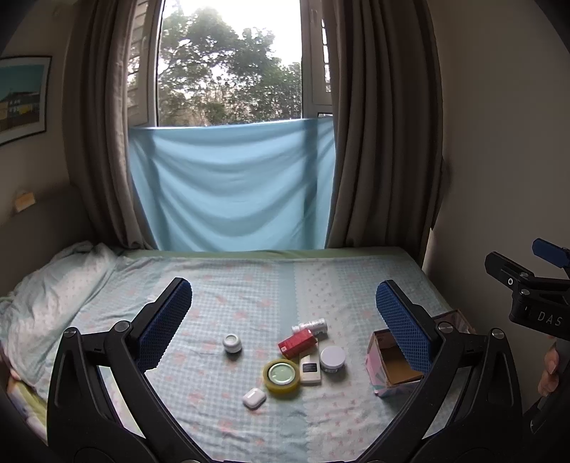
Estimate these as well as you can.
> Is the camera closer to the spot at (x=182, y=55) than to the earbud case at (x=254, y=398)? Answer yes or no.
No.
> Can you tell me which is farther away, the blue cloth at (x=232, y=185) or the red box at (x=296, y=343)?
The blue cloth.
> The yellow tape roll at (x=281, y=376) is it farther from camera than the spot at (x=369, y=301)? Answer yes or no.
No.
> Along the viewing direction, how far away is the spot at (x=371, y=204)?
About 1.024 m.
